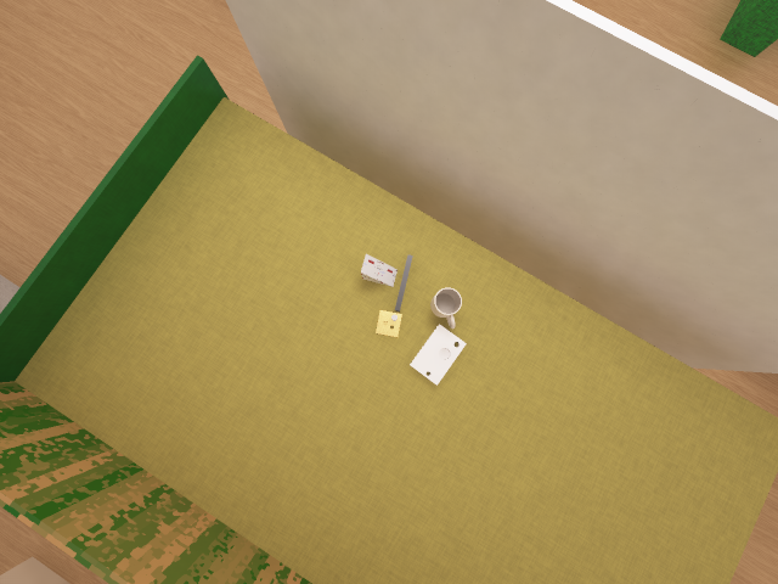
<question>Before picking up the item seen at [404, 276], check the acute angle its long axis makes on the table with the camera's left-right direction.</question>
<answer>77 degrees.</answer>
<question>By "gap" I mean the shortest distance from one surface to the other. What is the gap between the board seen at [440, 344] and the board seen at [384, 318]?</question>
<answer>3 in.</answer>
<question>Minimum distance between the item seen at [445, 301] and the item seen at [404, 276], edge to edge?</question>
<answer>3 in.</answer>
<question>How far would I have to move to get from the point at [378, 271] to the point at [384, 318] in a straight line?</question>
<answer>5 in.</answer>
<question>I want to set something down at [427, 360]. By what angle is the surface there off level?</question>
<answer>0 degrees.</answer>
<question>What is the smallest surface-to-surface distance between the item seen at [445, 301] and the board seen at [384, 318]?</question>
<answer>3 in.</answer>
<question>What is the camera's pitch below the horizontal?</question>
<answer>82 degrees.</answer>
